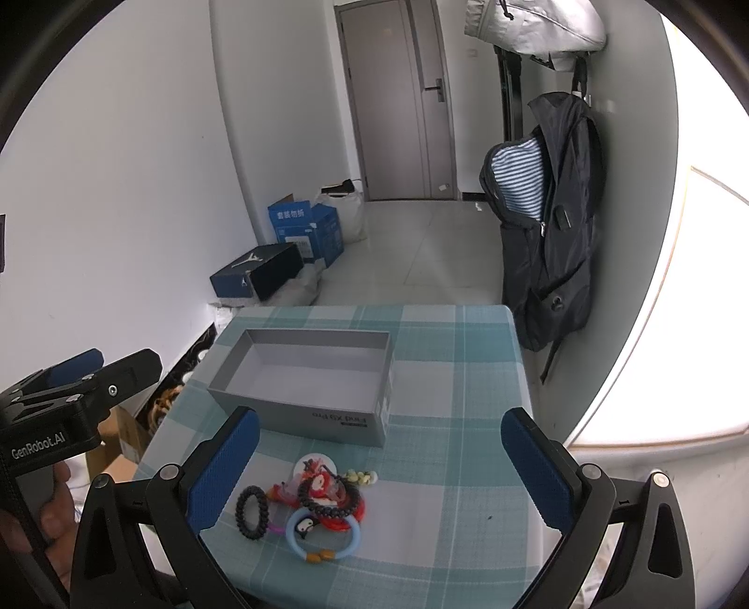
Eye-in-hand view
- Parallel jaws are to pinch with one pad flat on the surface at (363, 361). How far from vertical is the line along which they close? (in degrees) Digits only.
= 88
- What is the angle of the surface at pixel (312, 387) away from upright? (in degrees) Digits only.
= 89
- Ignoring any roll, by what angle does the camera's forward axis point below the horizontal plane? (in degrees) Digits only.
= 35
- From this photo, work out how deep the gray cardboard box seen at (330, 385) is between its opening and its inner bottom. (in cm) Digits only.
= 5.7
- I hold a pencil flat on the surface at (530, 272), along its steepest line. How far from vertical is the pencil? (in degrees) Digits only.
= 12
